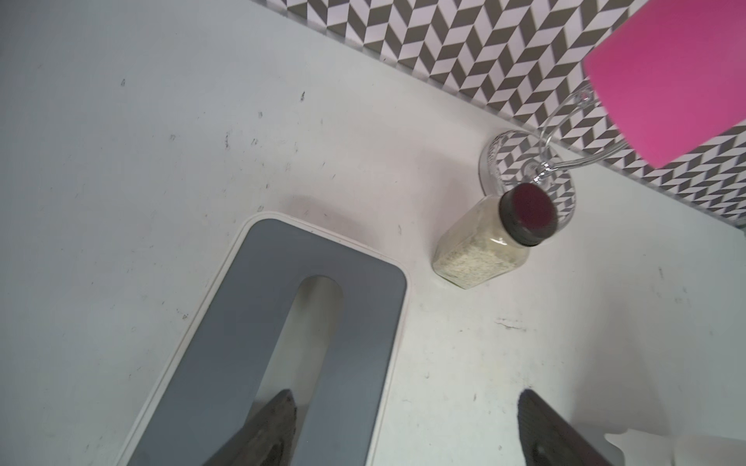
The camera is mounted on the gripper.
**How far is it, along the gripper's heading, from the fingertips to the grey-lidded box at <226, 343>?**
52 millimetres

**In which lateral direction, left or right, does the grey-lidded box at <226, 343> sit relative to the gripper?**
left

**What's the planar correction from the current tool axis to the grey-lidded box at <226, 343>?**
98 millimetres to the left, 31 millimetres down

